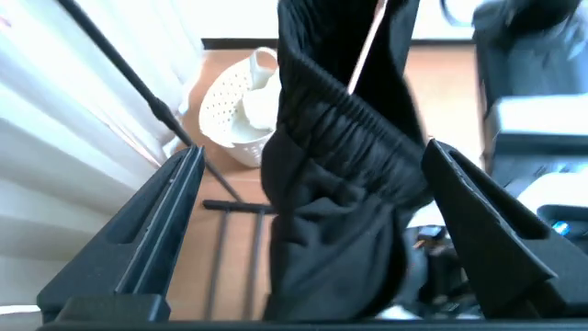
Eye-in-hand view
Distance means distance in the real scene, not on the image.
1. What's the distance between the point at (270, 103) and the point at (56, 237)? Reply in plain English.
The point at (270, 103) and the point at (56, 237) are 89 cm apart.
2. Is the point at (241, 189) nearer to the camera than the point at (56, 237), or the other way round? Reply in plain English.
For the point at (56, 237) versus the point at (241, 189), closer to the camera is the point at (56, 237).
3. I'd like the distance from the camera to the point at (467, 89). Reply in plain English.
Measured from the camera, the point at (467, 89) is 150 cm away.
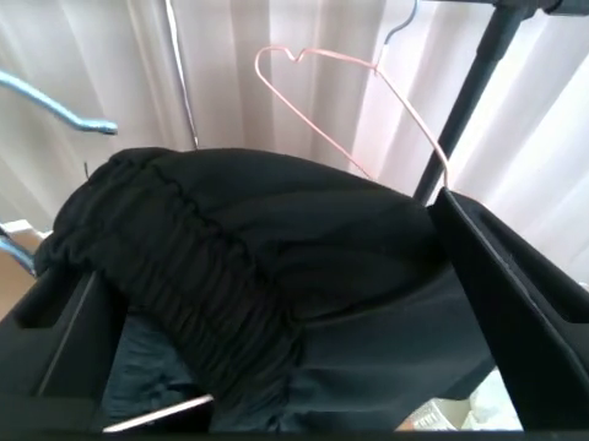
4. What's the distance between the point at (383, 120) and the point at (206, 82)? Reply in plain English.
The point at (383, 120) and the point at (206, 82) are 43 cm apart.
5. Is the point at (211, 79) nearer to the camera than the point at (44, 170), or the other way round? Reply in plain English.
For the point at (44, 170) versus the point at (211, 79), closer to the camera is the point at (211, 79).
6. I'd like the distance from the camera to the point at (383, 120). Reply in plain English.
Measured from the camera, the point at (383, 120) is 98 cm away.
